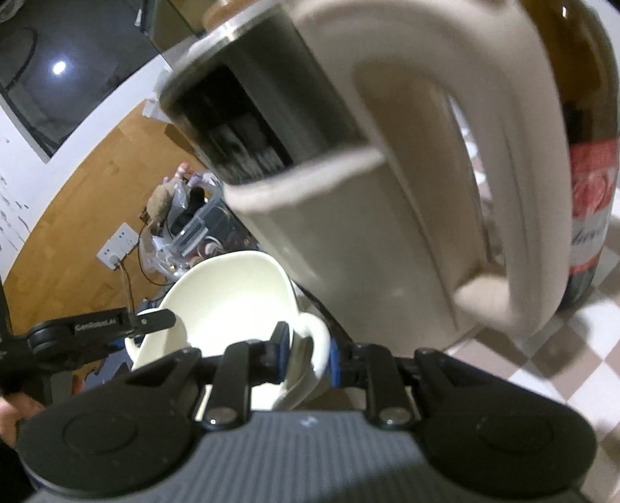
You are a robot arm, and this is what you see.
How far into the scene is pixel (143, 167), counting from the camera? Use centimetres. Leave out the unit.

85.9

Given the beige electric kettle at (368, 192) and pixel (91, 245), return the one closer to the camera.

beige electric kettle at (368, 192)

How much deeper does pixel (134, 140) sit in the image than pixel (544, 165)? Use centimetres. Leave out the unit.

75.8

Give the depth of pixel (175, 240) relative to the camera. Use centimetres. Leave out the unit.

62.7

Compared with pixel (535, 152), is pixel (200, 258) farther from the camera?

yes

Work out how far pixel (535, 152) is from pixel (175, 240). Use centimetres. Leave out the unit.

68.0

